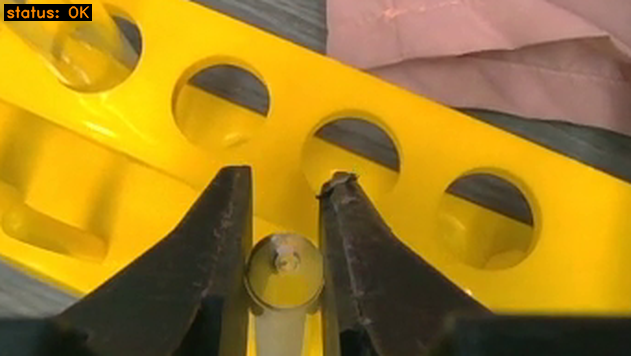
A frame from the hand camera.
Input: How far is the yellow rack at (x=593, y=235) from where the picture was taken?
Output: 171 mm or so.
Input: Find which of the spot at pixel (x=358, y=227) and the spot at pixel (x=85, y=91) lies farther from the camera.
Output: That would be the spot at pixel (x=85, y=91).
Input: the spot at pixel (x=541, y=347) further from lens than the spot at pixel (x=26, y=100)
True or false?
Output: False
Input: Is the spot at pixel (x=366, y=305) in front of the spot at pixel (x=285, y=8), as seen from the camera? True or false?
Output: True
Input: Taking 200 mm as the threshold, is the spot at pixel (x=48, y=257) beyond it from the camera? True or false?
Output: True
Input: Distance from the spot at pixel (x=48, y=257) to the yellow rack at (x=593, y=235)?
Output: roughly 159 mm
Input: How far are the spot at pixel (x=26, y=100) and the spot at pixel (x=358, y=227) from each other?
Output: It comes to 98 mm.
